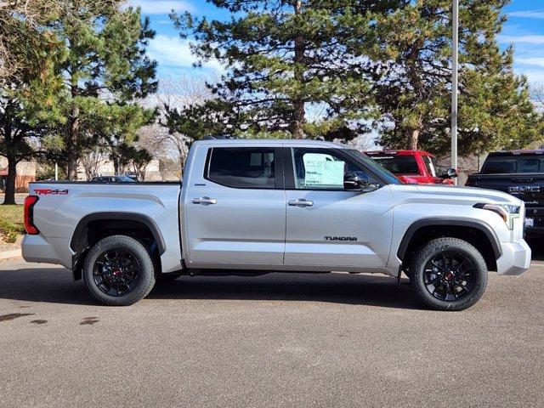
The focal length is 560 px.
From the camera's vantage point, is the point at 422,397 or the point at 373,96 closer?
the point at 422,397

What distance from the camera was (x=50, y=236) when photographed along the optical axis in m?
6.61

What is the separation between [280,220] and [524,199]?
5.41 meters

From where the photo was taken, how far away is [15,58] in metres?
12.6

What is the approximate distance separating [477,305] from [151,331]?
147 inches

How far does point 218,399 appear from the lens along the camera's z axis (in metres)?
3.93

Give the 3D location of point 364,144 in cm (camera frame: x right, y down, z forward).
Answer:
(725, -465, 4397)

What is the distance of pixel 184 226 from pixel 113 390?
2.54m

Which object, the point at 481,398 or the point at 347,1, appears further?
the point at 347,1

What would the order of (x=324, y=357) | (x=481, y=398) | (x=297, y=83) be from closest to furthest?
(x=481, y=398) < (x=324, y=357) < (x=297, y=83)

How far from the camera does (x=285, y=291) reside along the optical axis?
744 centimetres

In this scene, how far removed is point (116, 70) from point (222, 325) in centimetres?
2090

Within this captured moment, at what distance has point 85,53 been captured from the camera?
23.8 m

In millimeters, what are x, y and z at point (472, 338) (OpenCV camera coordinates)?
(1885, 1269, 5266)

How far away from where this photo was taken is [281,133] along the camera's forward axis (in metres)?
21.4

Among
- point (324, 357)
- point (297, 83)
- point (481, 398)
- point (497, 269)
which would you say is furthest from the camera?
point (297, 83)

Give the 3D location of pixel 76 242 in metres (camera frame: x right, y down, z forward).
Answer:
(-2.30, 0.45, 6.57)

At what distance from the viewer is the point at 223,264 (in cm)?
643

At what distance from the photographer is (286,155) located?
21.3 feet

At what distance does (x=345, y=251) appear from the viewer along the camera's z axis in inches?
244

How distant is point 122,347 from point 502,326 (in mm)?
3736

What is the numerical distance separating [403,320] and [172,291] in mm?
3166

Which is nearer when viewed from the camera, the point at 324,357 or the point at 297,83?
the point at 324,357
